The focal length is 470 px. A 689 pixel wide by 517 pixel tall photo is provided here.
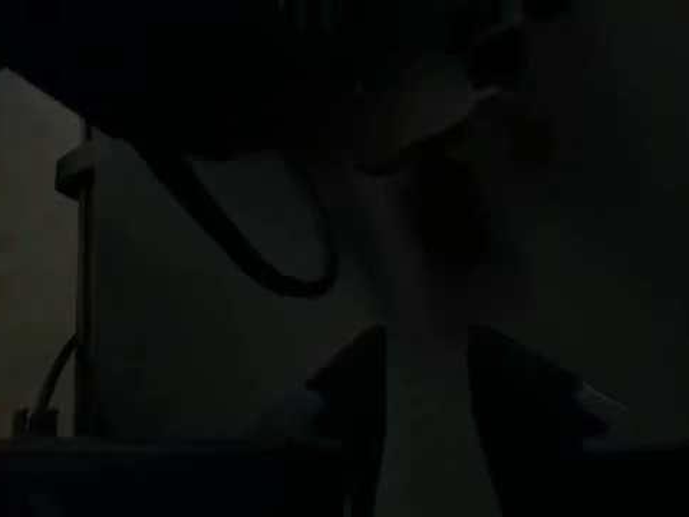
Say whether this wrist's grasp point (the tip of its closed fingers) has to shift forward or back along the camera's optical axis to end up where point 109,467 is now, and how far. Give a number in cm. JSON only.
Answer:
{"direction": "back", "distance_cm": 7.1}

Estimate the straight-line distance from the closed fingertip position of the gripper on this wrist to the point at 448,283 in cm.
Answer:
14.6

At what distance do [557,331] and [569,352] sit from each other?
1.1 cm

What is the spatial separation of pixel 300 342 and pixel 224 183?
0.131m

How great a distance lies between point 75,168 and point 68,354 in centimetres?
15.0

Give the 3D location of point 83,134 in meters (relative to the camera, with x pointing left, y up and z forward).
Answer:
(0.216, 0.103, 0.403)

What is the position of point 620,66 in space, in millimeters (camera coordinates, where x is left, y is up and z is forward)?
(-156, 109, 252)

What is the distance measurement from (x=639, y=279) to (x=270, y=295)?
0.659 feet

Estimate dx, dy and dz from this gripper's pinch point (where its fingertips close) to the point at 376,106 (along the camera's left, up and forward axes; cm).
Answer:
(0.8, 6.8, 4.3)

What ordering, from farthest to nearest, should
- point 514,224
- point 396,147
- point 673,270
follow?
point 514,224 → point 673,270 → point 396,147

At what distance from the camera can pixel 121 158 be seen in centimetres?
37.7

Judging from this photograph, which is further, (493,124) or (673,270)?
(493,124)

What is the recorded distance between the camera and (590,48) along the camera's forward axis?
0.263 metres

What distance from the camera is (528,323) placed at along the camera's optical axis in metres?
0.227

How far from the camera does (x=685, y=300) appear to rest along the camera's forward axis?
20.4cm

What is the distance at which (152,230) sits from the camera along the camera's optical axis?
1.115 ft

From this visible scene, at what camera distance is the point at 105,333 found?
325mm

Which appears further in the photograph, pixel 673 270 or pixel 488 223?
pixel 488 223

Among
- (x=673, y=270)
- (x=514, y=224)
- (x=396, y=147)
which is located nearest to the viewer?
(x=396, y=147)

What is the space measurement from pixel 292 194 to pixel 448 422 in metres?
0.169

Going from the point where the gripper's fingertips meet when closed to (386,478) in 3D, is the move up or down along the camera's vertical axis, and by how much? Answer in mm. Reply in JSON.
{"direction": "down", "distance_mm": 90}

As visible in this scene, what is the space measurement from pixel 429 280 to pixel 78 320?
0.247 metres

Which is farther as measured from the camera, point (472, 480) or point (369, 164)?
point (472, 480)

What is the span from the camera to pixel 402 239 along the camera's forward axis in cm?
26.8

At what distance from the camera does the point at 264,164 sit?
1.061 feet

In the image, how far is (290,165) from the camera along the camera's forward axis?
31.5 centimetres

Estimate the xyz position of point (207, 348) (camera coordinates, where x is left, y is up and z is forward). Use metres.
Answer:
(0.083, -0.055, 0.292)
